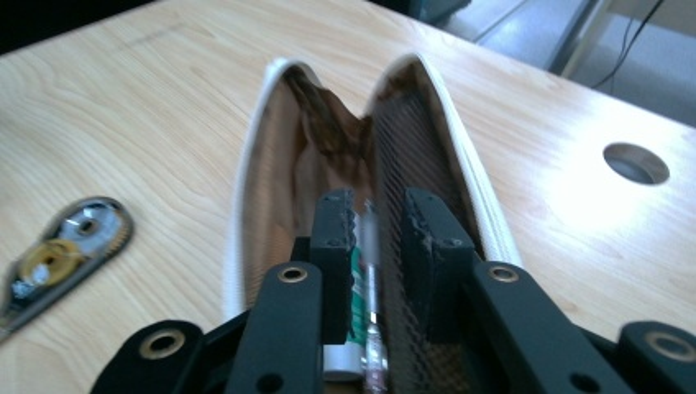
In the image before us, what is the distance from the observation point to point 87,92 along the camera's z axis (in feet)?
1.103

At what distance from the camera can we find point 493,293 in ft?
0.216

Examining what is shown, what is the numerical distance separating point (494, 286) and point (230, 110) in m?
0.305

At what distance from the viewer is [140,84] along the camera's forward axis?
347mm

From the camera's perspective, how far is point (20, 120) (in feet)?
1.019

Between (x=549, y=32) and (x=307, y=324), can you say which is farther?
(x=549, y=32)

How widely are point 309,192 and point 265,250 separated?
0.081 m

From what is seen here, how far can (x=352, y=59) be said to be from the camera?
383mm

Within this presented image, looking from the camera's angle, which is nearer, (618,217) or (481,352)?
(481,352)

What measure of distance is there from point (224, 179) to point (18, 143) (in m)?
0.180

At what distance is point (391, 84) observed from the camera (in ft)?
0.717

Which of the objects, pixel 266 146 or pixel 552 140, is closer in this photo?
pixel 266 146

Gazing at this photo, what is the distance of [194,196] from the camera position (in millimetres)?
264

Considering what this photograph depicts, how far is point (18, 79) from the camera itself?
0.347m

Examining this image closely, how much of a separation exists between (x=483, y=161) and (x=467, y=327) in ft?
0.799

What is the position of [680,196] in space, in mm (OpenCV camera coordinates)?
(258, 0, 275)

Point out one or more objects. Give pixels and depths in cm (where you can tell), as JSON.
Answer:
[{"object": "green-and-white tube", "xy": [350, 329]}, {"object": "case", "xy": [278, 207], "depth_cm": 14.9}, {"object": "thin pen", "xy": [373, 271]}]

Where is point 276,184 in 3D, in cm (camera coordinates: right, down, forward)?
(-3.1, -0.5, 15.7)
